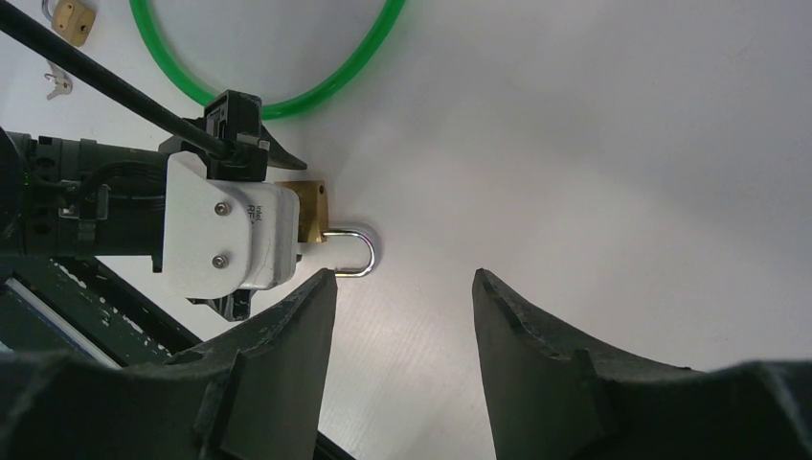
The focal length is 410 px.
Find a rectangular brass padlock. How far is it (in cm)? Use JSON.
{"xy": [314, 215], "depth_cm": 31.2}
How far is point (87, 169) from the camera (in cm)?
19.4
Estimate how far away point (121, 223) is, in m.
0.202
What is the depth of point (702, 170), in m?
0.251
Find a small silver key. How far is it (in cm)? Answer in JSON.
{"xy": [60, 90], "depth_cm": 39.8}
